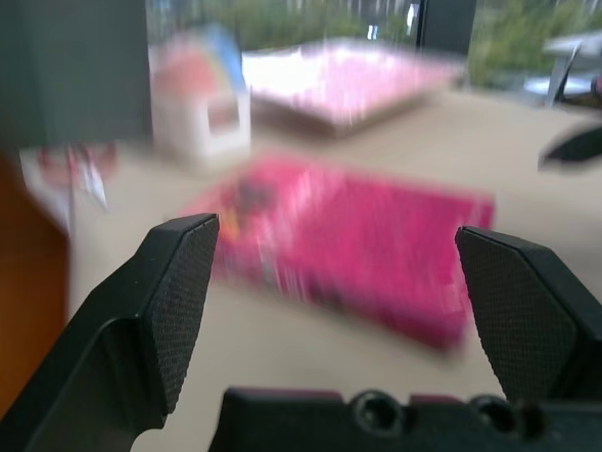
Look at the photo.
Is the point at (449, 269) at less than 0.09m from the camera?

no

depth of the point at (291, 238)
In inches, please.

~10.3in

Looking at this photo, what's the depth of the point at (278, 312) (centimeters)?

~23.0cm

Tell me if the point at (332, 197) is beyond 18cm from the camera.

yes

